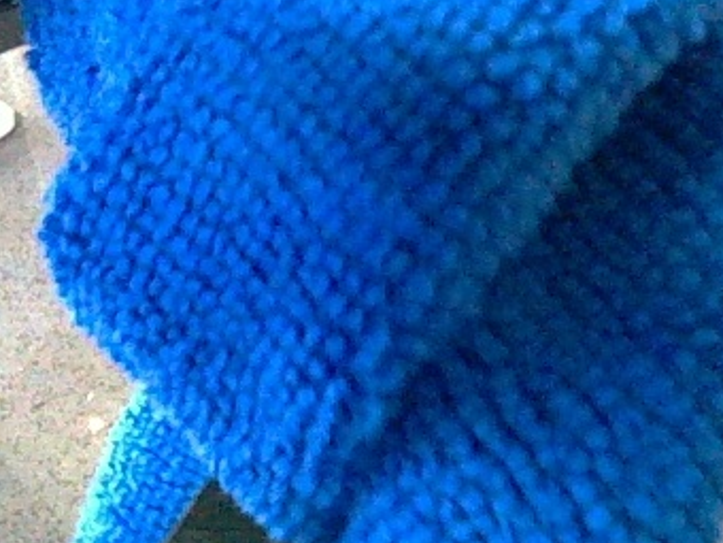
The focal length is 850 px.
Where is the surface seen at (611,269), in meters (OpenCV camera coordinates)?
(0.018, 0.000, 0.063)

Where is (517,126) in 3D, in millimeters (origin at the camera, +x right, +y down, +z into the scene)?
(11, -10, 58)

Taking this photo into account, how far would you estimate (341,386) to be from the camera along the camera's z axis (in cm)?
6.2

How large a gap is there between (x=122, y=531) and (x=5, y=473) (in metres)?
0.32

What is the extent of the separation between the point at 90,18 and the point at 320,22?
27 mm

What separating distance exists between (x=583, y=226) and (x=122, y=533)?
0.06 meters

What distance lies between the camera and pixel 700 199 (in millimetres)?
62

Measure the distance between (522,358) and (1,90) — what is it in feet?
2.00

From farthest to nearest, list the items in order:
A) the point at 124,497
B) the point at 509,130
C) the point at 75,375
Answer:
1. the point at 75,375
2. the point at 124,497
3. the point at 509,130

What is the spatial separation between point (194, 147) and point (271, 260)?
10 mm

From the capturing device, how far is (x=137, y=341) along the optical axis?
0.07m

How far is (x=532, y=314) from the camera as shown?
0.06 metres

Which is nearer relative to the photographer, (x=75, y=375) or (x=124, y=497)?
(x=124, y=497)

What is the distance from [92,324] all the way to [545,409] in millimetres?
35

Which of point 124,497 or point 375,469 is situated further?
point 124,497

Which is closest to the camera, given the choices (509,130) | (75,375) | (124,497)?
(509,130)

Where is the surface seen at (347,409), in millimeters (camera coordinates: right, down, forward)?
(-1, 10, 62)

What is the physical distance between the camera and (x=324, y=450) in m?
0.06

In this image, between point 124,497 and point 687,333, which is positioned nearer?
point 687,333

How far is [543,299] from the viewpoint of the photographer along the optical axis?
2.50 inches

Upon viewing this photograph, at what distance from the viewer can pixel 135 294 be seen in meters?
0.07

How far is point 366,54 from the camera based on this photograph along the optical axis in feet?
0.19

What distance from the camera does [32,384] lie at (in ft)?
1.36
